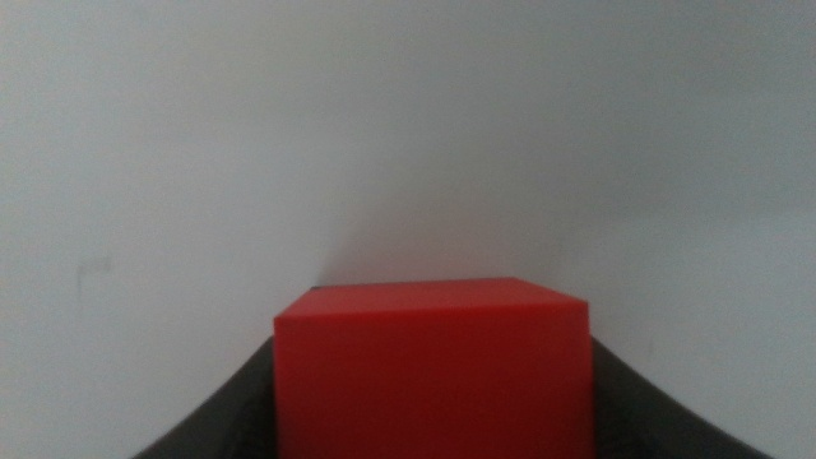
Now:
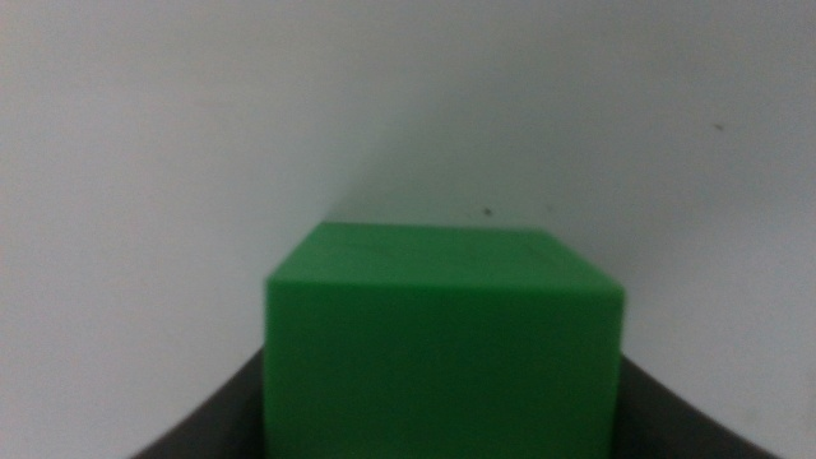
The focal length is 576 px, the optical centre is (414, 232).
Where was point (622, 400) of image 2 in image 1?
on the gripper
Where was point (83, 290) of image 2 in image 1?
out of view
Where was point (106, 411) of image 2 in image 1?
out of view
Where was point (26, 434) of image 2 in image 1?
out of view
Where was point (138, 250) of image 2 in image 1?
out of view
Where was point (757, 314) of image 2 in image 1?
out of view
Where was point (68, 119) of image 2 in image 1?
out of view
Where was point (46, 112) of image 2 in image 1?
out of view
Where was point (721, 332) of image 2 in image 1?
out of view
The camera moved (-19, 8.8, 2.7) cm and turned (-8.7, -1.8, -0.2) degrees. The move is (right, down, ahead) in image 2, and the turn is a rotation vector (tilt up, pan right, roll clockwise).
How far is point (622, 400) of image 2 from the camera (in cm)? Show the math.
In image 1: it moves with the camera, so can't triangulate
Depth by eye ≈ 8.9 cm
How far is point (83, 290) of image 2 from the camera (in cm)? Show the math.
In image 1: out of view, so can't triangulate
Depth by eye ≈ 13.9 cm
